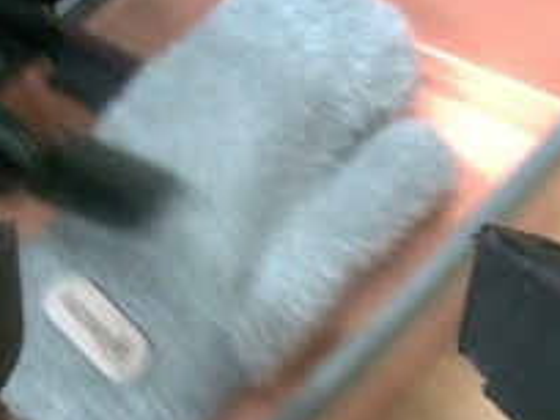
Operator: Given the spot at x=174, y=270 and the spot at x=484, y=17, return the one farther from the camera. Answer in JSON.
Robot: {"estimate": "spot at x=484, y=17"}
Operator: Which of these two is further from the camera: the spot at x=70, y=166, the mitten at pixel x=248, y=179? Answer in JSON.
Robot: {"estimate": "mitten at pixel x=248, y=179"}
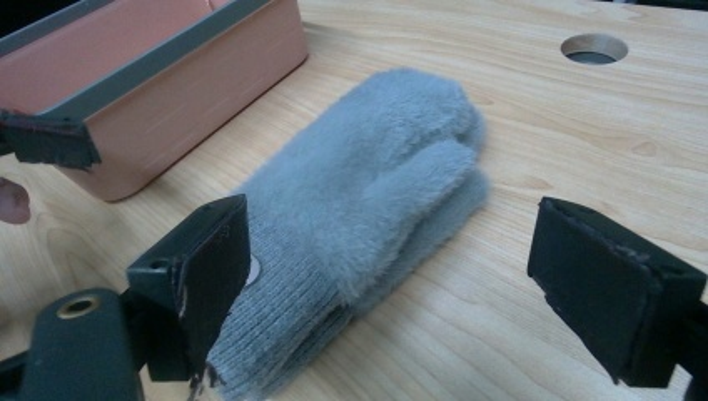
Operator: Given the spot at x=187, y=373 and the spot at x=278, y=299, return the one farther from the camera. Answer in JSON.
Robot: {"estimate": "spot at x=278, y=299"}
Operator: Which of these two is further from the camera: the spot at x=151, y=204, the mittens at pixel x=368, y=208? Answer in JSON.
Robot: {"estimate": "spot at x=151, y=204"}
